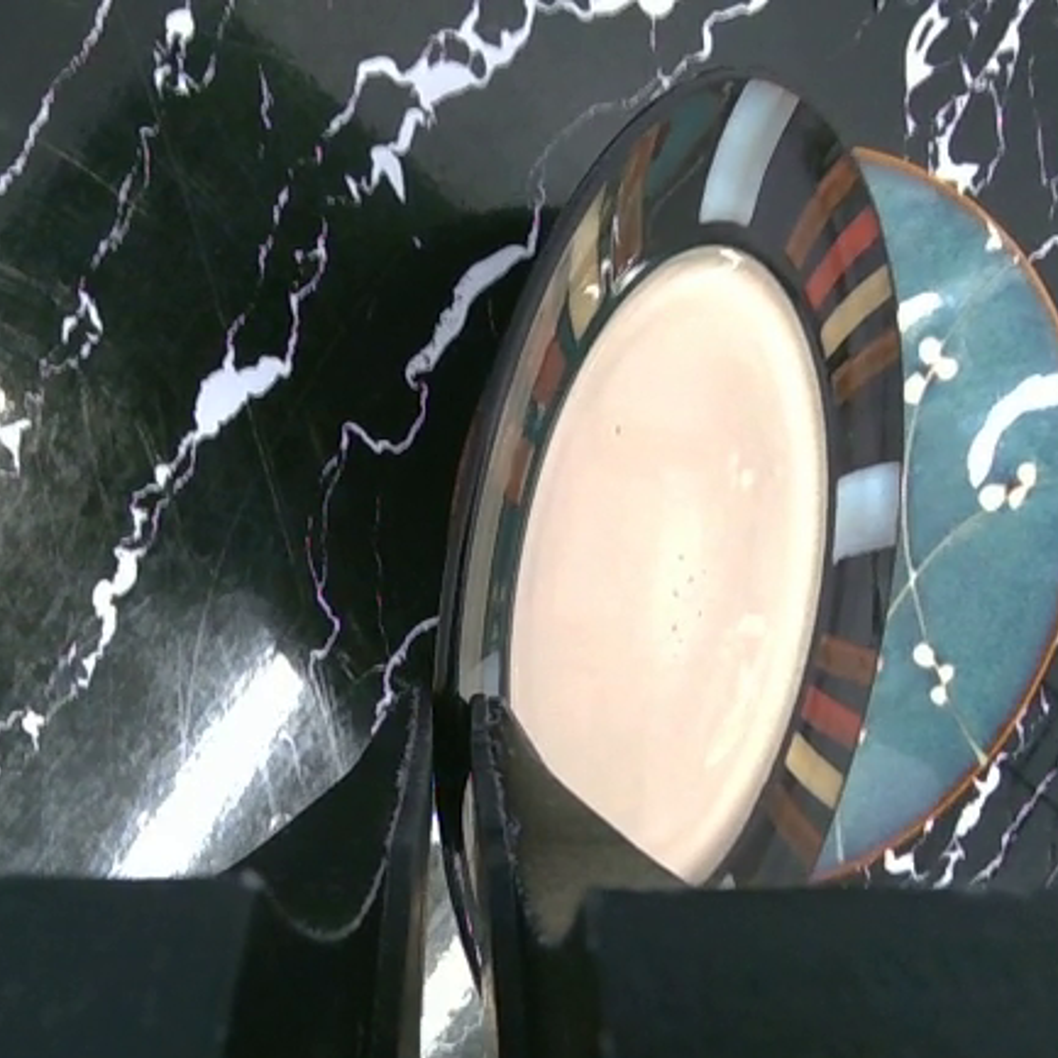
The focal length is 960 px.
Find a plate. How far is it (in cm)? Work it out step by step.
Position in the image: (993, 392)
Edge pixels: (946, 807), (981, 209)
Size in pixels = √((981 − 946)² + (807 − 209)²) = 599 px
Actual size ≈ 18.5 cm
Distance = focal length × actual size / size in pixels = 960 × 18.5 / 599 = 29.6 cm
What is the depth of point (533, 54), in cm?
24.9
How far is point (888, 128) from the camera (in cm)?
28.8
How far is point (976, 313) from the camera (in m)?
0.281
